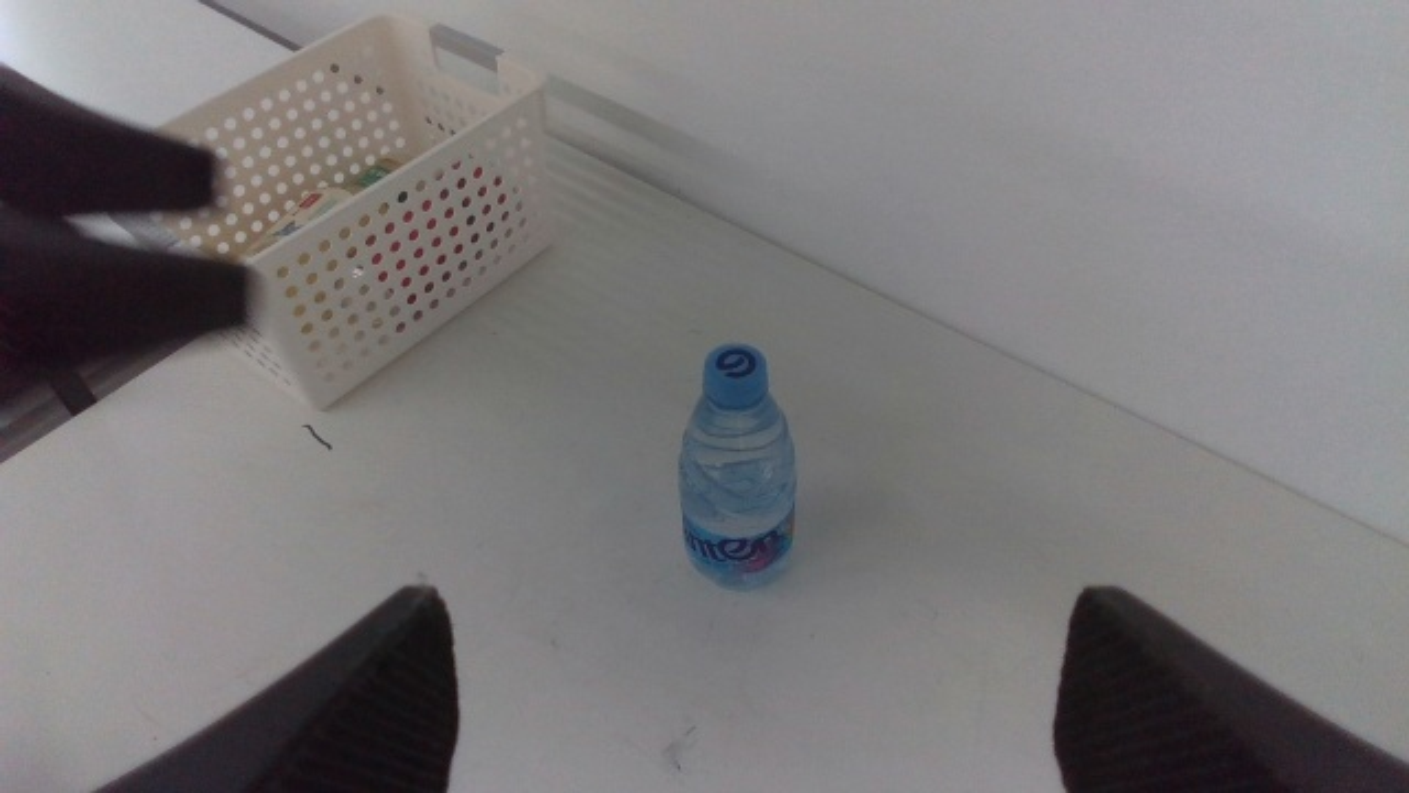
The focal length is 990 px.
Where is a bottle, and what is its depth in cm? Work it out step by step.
Pixel: (736, 450)
Edge pixels: (679, 466), (793, 466)
Apparent size = 793 - 679 = 114 px
Actual size ≈ 6.1 cm
Distance from the camera = focal length × actual size / apparent size = 990 × 6.1 / 114 = 53.0 cm
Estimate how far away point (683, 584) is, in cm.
58.7
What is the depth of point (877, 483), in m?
0.634
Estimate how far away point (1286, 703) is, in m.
0.089
